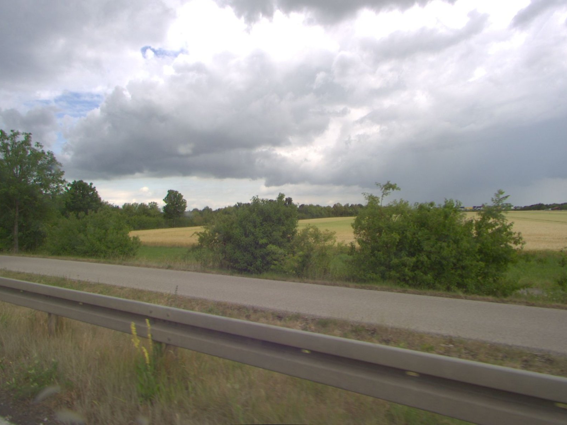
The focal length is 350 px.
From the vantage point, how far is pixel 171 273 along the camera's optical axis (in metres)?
10.1

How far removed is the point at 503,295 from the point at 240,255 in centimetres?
664

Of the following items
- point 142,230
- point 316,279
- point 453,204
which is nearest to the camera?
point 453,204

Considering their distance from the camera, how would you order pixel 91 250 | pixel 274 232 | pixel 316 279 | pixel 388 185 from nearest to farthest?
pixel 388 185 < pixel 316 279 < pixel 274 232 < pixel 91 250

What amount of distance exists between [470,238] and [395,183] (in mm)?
2104

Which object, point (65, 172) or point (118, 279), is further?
point (65, 172)

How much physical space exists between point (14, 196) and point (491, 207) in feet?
71.3

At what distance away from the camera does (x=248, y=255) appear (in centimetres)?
1054

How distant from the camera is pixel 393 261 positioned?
27.2ft

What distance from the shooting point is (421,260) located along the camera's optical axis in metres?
8.55

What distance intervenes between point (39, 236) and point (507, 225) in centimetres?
2152

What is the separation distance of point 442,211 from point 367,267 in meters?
2.29

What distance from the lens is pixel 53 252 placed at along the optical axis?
1567 cm

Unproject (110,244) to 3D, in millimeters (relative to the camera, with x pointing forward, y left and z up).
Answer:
(14555, 7410, -1309)

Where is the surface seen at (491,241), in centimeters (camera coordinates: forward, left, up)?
(780, -455, -60)

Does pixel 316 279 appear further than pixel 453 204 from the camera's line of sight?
Yes

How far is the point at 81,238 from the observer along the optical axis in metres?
15.6

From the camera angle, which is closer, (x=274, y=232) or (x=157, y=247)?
(x=274, y=232)

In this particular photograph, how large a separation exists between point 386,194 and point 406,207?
0.81 metres

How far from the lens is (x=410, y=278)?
8385mm

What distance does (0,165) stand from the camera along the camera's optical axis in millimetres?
15623

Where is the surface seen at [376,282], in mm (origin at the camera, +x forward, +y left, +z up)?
(8529, -2262, -1636)

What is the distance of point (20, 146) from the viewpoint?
55.1 ft
